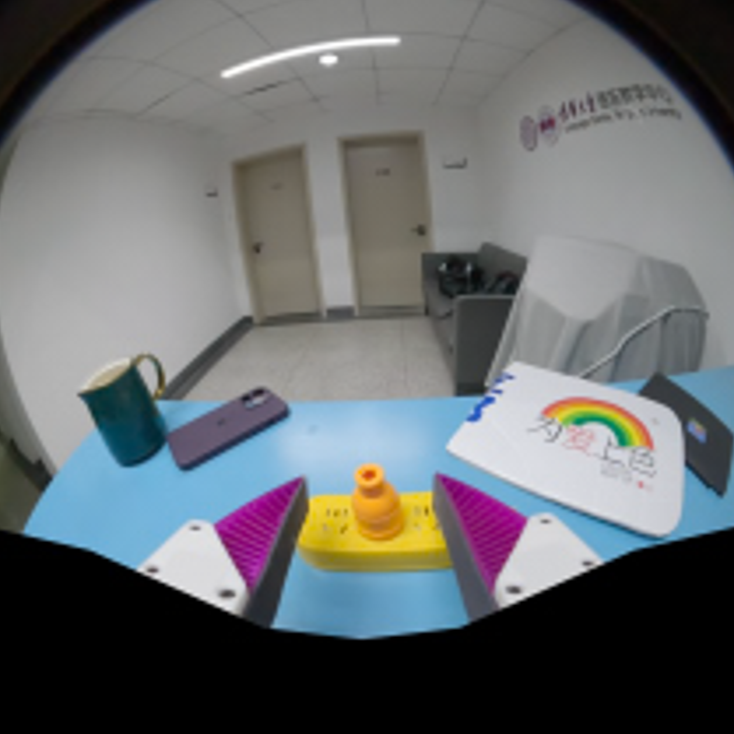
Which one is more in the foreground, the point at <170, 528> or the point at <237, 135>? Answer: the point at <170, 528>
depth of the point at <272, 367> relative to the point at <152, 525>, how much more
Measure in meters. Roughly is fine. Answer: 2.3 m
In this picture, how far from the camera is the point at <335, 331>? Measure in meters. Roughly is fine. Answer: 3.1 m
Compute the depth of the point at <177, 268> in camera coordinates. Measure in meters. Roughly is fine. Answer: 2.2 m
